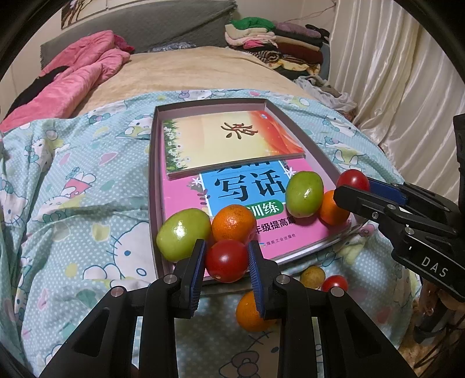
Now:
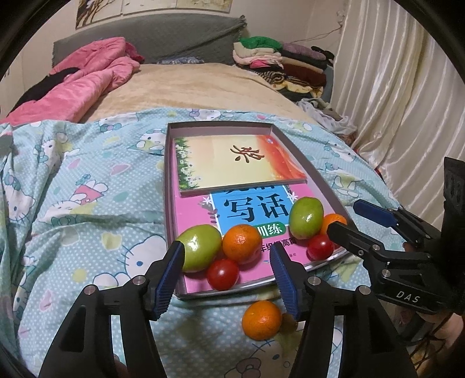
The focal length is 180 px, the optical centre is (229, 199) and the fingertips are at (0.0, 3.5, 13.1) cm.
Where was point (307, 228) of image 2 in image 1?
[305, 205]
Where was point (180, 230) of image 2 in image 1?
[167, 215]
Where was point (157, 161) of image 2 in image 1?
[146, 145]
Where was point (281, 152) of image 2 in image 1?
[276, 127]
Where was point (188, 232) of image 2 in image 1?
[173, 218]
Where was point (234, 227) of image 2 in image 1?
[225, 209]
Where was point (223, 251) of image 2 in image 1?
[213, 236]
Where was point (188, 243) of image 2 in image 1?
[173, 230]
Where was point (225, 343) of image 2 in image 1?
[219, 335]
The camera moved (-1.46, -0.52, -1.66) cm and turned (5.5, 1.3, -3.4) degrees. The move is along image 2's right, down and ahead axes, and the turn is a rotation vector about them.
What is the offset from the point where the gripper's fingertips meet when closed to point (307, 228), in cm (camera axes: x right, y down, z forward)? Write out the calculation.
Match in image 1: (305, 205)
Lens distortion: small
Without the rotation = (305, 205) rotated by (-5.5, -1.3, 3.4) degrees = (300, 227)
Disparity in x = 300 - 307 = -7 px, too small to triangulate
Depth ≈ 18.4 cm
Right of the camera ≈ 8.7 cm
Down from the camera ≈ 3.2 cm
From the fingertips = (right, down, depth) - fingertips = (8.7, 3.2, 18.4) - (0.0, 3.5, 13.1) = (8.7, -0.3, 5.3) cm
Would closing now pinch that exact spot? no
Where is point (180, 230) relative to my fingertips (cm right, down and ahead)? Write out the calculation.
Match in image 1: (167, 215)
Lens distortion: small
Without the rotation = (167, 215) rotated by (-5.5, -1.3, 3.4) degrees = (160, 229)
Disparity in x = 160 - 180 = -20 px
Pixels from centre = 160 - 229 = -69 px
Depth = (focal length * move right - pixels from centre * move ahead) / disparity = (180 * (-1.46) - (-69) * (-1.66)) / (-20) = (-262.8 - 114.54) / (-20) = -377.34 / (-20) = 18.9 cm
Right of the camera ≈ -5.3 cm
Down from the camera ≈ 3.4 cm
From the fingertips = (right, down, depth) - fingertips = (-5.3, 3.4, 18.9) - (0.0, 3.5, 13.1) = (-5.3, -0.1, 5.8) cm
Would closing now pinch that exact spot? no
